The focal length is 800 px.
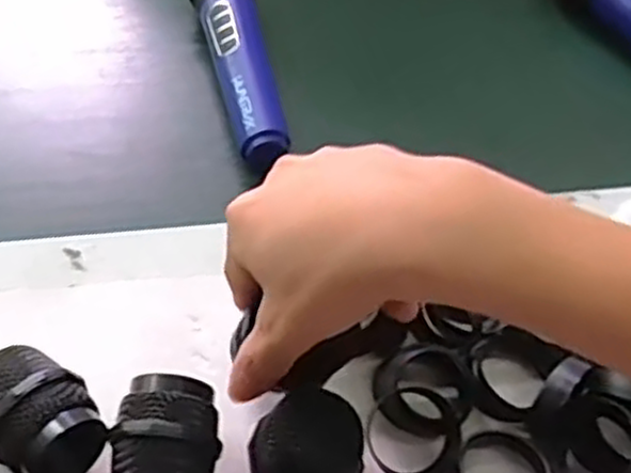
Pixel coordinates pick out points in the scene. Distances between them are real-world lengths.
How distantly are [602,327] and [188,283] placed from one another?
0.775 ft

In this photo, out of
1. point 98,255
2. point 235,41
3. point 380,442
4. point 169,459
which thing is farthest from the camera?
point 235,41

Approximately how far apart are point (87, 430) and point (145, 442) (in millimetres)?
29

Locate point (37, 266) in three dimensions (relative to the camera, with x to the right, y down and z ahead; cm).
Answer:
(-15.3, 1.7, 42.7)

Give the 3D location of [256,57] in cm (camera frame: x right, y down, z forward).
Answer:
(-4.1, -12.2, 54.2)

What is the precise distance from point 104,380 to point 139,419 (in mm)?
67

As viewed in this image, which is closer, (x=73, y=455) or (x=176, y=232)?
(x=73, y=455)

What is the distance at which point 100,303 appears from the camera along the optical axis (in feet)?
1.383

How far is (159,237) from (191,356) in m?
0.077

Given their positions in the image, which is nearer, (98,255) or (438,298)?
(438,298)

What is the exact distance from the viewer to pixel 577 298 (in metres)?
0.252

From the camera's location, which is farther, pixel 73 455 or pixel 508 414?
pixel 508 414

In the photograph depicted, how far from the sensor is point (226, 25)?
1.799 ft

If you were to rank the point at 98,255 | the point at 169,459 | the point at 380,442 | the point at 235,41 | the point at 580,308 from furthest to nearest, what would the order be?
the point at 235,41
the point at 98,255
the point at 380,442
the point at 169,459
the point at 580,308

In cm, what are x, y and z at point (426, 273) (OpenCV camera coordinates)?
(3.4, 1.2, 26.3)

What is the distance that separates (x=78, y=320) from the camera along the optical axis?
413 millimetres

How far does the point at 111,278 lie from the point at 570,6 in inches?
18.16

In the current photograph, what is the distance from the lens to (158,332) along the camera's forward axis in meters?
0.417

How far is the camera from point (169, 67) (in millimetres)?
573

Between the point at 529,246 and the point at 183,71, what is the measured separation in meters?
0.372

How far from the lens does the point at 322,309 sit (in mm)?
287

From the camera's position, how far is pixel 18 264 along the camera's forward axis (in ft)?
1.394

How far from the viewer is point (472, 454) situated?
40.1 centimetres
